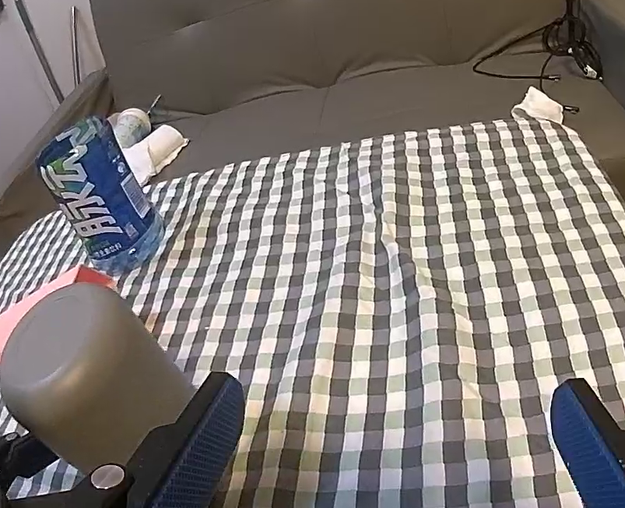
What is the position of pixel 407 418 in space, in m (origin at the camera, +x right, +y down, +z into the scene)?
(0.042, 0.076, 0.210)

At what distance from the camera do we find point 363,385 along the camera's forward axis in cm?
23.2

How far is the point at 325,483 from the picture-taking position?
0.20 meters

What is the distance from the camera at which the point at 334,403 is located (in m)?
0.23

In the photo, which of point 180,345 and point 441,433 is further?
point 180,345

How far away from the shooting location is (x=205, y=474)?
92 mm

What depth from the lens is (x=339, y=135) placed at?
2.839ft

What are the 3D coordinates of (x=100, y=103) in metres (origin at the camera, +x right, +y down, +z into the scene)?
(-0.589, -0.396, 1.168)

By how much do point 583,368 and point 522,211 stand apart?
0.12m

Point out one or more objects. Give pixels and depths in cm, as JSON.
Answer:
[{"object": "checked tablecloth", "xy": [439, 274], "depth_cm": 26.9}]

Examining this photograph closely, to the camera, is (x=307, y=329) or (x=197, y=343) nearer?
(x=307, y=329)

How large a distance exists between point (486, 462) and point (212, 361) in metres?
0.16

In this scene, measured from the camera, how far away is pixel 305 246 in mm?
325

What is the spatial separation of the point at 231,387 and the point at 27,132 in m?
1.74

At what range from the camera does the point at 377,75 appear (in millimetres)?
1032

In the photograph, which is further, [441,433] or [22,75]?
[22,75]

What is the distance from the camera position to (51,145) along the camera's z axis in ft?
1.11

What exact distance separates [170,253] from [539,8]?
972 millimetres
